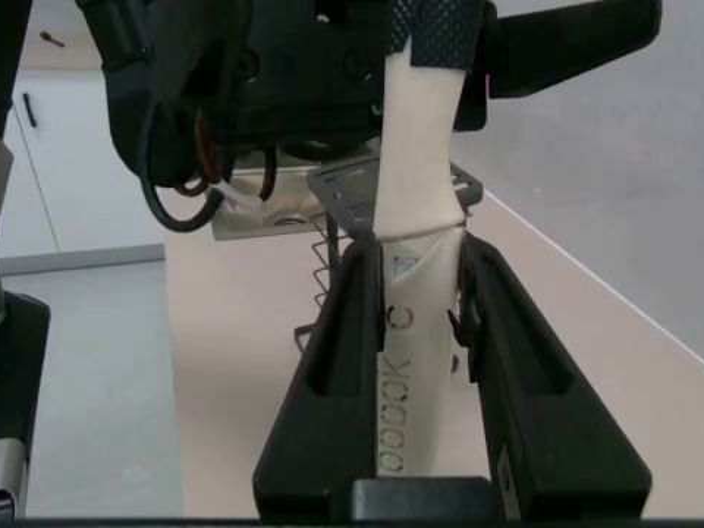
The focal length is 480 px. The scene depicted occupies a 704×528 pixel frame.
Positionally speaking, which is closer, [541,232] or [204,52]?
[204,52]

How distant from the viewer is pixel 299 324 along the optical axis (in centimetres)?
50.5

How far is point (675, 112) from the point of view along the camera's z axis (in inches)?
21.74

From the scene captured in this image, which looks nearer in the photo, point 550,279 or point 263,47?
point 263,47

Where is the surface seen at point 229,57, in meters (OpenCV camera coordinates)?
(-0.037, -0.062, 0.147)

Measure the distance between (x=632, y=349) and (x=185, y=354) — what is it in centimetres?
44.9

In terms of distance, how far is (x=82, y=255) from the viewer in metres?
2.135

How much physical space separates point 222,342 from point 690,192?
563 mm

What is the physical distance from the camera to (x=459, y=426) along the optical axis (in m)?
0.402

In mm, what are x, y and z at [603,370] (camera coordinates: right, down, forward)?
(246, 105, 453)

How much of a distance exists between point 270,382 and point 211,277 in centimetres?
18.3

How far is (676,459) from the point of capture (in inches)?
14.57

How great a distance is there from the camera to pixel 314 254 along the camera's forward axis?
0.614 meters

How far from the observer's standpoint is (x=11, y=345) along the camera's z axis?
560 millimetres

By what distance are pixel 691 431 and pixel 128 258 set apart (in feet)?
7.124

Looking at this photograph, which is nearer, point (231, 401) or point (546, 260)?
point (231, 401)

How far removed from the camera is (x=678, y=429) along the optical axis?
1.297 feet
